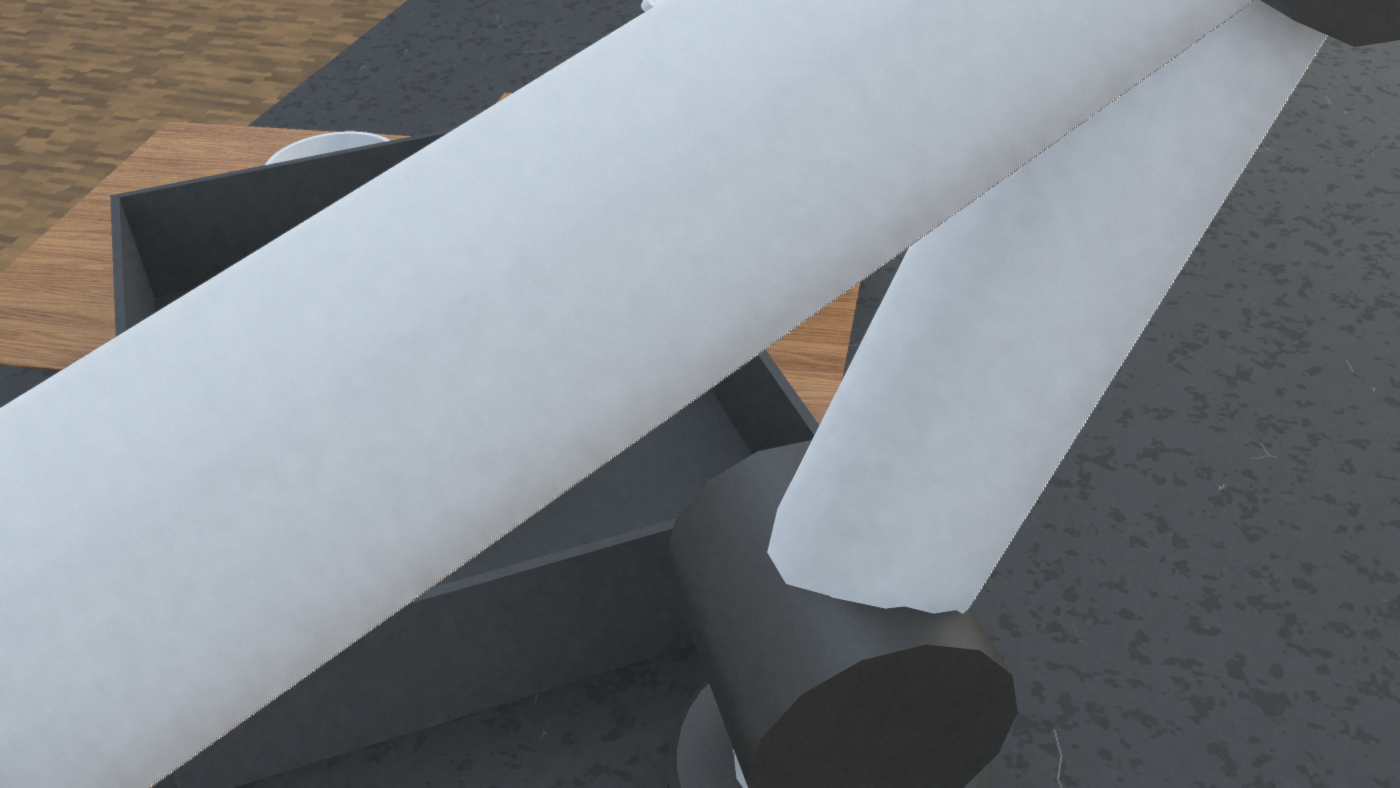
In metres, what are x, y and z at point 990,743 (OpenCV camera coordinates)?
(0.097, 0.117, 0.444)

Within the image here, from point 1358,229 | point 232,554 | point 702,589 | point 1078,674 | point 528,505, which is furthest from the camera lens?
point 1358,229

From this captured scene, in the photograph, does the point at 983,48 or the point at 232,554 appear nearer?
the point at 232,554

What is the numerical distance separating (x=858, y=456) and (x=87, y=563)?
0.242 metres

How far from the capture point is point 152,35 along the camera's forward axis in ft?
11.401

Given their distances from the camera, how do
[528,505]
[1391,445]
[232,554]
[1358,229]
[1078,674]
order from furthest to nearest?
[1358,229]
[1391,445]
[1078,674]
[528,505]
[232,554]

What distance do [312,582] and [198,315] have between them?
0.167ft

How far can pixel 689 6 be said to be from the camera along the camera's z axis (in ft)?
0.848

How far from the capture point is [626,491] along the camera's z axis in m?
0.677

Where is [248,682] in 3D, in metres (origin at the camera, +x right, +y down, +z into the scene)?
(-0.078, 0.050, 0.230)

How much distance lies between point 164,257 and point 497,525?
0.657m

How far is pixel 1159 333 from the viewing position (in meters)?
0.774

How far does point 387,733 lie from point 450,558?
34.8 centimetres

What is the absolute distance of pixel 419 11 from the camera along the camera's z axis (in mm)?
1201

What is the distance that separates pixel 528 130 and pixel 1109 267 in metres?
0.179

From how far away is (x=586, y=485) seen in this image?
0.682 meters

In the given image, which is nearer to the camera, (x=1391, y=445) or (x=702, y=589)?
(x=702, y=589)

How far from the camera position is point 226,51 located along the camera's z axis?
3.375m

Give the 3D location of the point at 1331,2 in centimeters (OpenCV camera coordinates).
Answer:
(14.4, -8.9, 30.2)

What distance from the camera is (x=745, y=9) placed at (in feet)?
0.830

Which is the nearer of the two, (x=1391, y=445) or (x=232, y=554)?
(x=232, y=554)

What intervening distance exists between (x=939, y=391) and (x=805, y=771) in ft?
0.439

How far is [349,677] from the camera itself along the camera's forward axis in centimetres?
53.5
